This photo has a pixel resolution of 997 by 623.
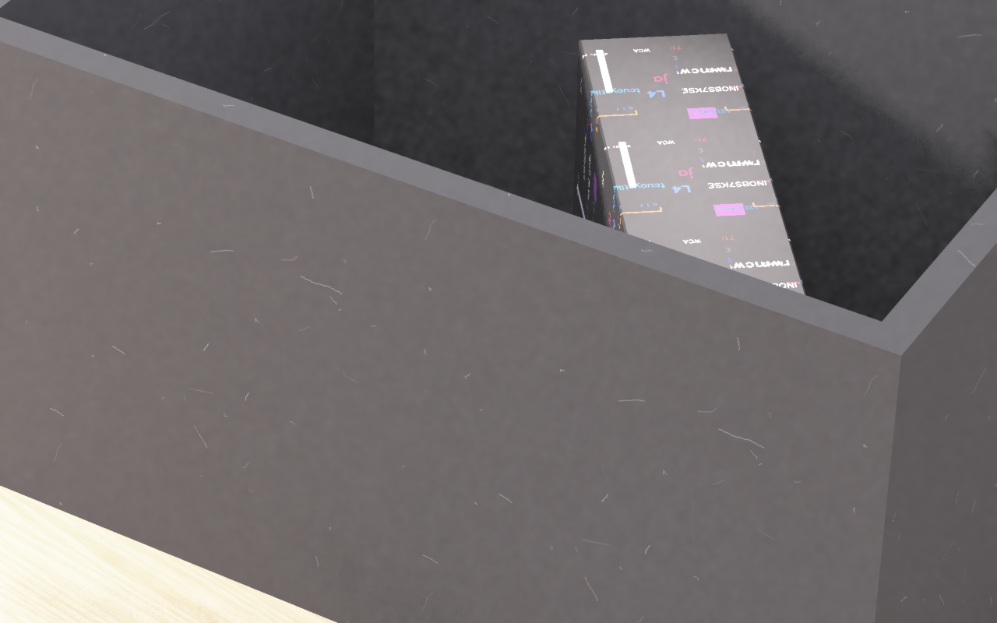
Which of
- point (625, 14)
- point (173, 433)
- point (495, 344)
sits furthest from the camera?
point (625, 14)

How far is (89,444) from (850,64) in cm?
35.4

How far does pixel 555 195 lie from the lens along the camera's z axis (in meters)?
1.701

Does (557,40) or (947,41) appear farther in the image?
(557,40)

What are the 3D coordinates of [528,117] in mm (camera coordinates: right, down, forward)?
(13, -87, 1685)

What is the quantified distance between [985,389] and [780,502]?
0.093 metres

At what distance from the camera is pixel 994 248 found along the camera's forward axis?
4.319 feet

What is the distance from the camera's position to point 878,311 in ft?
5.375

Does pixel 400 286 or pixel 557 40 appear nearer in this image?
pixel 400 286

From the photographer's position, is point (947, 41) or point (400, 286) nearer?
point (400, 286)

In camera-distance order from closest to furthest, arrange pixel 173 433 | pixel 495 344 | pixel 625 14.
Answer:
pixel 495 344 → pixel 173 433 → pixel 625 14

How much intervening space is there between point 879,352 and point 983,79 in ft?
1.010

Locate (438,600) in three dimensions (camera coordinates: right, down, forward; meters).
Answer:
(-0.023, 0.111, 1.445)

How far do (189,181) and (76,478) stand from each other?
0.177 meters

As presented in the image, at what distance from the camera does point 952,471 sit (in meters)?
1.357

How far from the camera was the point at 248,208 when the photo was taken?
138.8cm

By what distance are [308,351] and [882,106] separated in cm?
30.4

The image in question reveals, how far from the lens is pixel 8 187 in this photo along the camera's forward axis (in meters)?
1.451

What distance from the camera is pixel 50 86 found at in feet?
4.624

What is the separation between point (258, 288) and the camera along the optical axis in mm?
1407

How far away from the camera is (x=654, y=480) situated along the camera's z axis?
135.2 cm

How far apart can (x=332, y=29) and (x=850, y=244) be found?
0.248 meters

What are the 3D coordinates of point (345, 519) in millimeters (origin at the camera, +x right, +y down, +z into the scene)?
(-59, 80, 1449)
